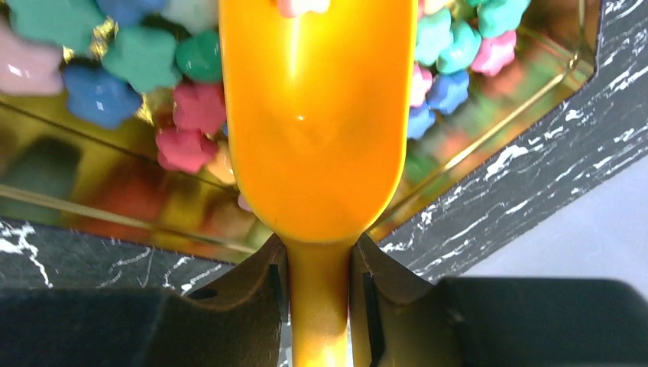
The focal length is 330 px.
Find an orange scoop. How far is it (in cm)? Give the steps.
Location: (305, 114)
Edge pixels: (238, 183), (396, 183)
Span in pixels = 396 - 238 = 158 px
True span ≈ 5.5 cm
Depth = focal length × true span / span in pixels = 330 × 5.5 / 158 = 11.5 cm
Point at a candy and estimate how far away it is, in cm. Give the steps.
Location: (199, 108)
Edge pixels: (199, 83), (199, 130)
Span in pixels = 130 - 83 = 47 px
True span ≈ 1.8 cm
Depth = focal length × true span / span in pixels = 330 × 1.8 / 47 = 12.6 cm
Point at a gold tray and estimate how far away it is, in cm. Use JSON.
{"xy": [92, 192], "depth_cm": 11.3}
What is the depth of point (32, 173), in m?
0.102
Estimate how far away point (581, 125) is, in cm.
29.1
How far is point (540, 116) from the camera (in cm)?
15.1
